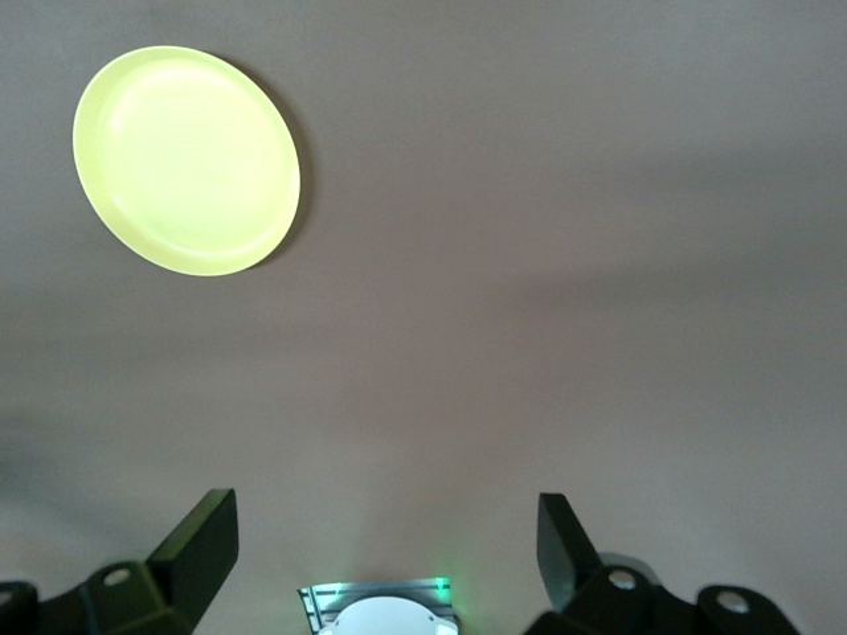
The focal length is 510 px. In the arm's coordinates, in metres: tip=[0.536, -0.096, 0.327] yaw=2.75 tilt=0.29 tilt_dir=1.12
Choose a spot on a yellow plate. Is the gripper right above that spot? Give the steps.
Yellow plate: at (187, 159)
Going straight down, the gripper lands at: (416, 242)
Error right in the picture ≈ -0.195 m
Error up in the picture ≈ 0.077 m
Picture right, in the arm's axes = (cos(yaw), sin(yaw)) = (cos(2.75), sin(2.75)) = (-0.924, 0.382)
Picture up, in the arm's axes = (-sin(yaw), cos(yaw)) = (-0.382, -0.924)
Move = error right × picture right + error up × picture up = -0.195 × (-0.924, 0.382) + 0.077 × (-0.382, -0.924) = (0.151, -0.146) m
Goal = tip + move = (0.536, -0.096) + (0.151, -0.146) = (0.687, -0.242) m
Distance to move = √(0.151² + (-0.146)²) = 0.210 m
Lined up (within 0.02 m)? 0.210 ≥ 0.02, so no
